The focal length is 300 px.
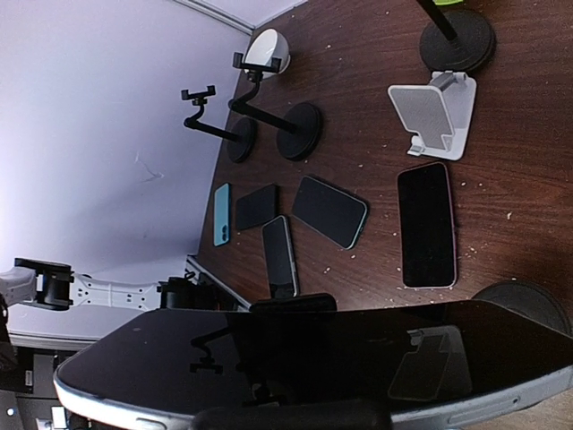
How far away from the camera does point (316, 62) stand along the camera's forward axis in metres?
0.549

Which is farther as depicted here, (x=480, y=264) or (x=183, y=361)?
(x=480, y=264)

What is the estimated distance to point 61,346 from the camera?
2.042ft

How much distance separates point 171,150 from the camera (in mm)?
778

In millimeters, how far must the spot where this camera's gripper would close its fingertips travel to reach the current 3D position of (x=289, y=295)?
418

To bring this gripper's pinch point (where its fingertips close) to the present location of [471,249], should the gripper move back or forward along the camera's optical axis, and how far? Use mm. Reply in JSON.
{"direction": "forward", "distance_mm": 201}

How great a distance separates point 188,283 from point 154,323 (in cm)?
58.5

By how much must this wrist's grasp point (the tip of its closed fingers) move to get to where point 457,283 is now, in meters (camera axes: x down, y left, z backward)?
(0.024, -0.184, -0.208)

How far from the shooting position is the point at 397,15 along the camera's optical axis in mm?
409

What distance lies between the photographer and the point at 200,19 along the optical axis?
749mm

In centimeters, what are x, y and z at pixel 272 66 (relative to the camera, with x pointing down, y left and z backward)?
(-23.4, 3.0, -44.8)

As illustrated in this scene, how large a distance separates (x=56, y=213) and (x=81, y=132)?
0.213m

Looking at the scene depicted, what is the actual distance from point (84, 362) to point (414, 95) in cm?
32.3

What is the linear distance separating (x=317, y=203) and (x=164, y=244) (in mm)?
521

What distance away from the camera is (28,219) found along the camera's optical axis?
1.828ft

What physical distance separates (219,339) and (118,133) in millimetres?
767

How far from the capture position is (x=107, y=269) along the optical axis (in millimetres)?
709

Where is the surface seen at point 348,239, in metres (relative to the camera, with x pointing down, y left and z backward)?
(0.038, -0.081, -0.424)

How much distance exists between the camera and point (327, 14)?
1.799 feet

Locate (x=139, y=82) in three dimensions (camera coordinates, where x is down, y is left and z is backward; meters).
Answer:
(-0.344, 0.402, -0.686)

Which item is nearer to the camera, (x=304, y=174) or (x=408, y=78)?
(x=408, y=78)

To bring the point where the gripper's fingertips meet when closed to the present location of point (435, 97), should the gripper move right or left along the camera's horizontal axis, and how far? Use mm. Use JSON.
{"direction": "right", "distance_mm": 139}

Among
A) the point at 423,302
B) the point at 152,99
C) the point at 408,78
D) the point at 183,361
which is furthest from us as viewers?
the point at 152,99

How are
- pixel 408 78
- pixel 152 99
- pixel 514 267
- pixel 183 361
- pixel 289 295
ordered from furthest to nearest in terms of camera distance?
pixel 152 99
pixel 289 295
pixel 408 78
pixel 514 267
pixel 183 361

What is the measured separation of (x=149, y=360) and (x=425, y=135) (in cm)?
34.3

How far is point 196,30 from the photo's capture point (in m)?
0.751

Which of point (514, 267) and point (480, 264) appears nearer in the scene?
point (514, 267)
